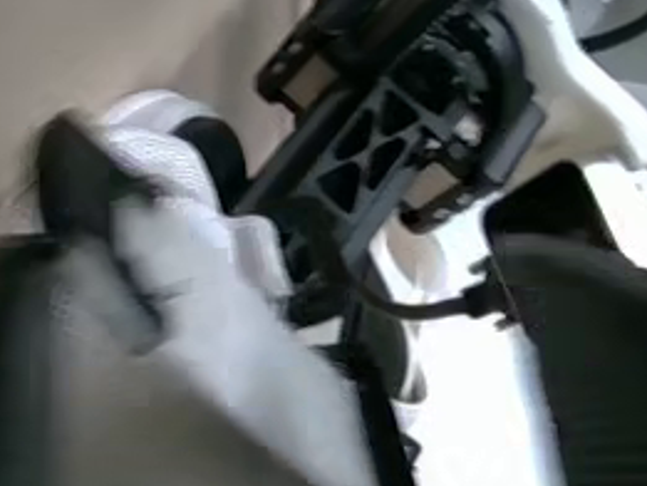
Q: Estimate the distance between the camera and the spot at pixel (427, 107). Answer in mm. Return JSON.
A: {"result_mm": 218}
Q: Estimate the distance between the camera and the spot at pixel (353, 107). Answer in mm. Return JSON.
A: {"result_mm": 212}
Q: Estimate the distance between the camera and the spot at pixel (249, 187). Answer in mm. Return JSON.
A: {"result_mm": 209}
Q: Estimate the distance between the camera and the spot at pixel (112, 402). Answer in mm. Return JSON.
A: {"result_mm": 93}
